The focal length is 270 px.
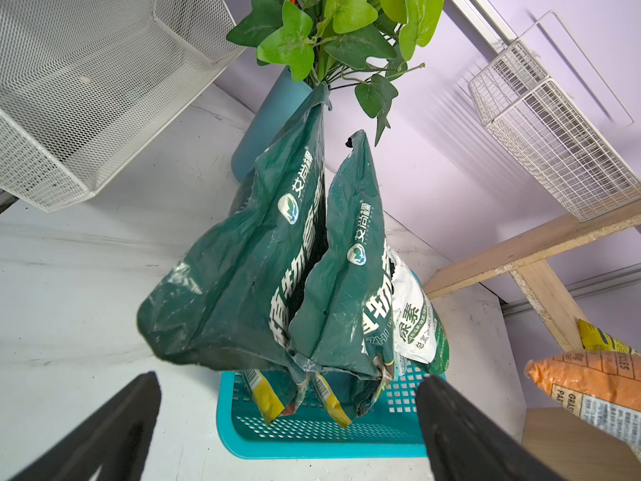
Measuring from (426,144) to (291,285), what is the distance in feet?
1.785

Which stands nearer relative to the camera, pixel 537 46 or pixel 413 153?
pixel 537 46

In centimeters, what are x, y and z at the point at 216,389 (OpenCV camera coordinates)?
(-13.3, 17.7, 33.0)

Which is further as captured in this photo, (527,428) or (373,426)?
(527,428)

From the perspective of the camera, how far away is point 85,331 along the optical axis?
0.893ft

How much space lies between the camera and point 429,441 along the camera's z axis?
0.091 meters

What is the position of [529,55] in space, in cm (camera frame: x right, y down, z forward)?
(32.8, -27.5, 46.0)

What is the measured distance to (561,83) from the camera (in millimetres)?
513

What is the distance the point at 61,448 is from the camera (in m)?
0.057

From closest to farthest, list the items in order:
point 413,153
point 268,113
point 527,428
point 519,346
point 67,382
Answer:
point 67,382
point 268,113
point 413,153
point 527,428
point 519,346

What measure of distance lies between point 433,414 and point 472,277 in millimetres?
547

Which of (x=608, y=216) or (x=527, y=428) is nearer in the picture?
(x=608, y=216)

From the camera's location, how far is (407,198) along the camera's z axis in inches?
28.46

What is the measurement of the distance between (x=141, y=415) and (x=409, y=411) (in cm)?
44.1

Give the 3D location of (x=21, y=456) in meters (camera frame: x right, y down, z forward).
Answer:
(-0.264, 0.179, 0.212)

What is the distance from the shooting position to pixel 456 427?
80mm

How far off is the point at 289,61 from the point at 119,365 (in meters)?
0.344

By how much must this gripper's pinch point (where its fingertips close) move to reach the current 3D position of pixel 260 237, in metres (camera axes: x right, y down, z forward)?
(-0.025, -0.051, 0.054)

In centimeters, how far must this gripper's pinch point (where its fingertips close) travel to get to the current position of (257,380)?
20.6

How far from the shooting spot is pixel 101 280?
30.0cm

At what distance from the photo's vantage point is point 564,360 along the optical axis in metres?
0.270

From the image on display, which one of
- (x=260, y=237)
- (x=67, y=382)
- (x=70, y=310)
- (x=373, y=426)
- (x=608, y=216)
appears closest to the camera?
(x=260, y=237)

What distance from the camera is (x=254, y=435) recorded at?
0.831 feet

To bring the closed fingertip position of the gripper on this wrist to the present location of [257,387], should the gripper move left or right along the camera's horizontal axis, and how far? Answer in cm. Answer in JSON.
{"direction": "left", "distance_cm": 5.6}

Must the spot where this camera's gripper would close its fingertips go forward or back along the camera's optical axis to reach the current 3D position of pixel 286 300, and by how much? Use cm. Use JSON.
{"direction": "forward", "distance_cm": 8.4}

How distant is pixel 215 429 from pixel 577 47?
753mm

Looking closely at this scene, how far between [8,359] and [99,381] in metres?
0.081
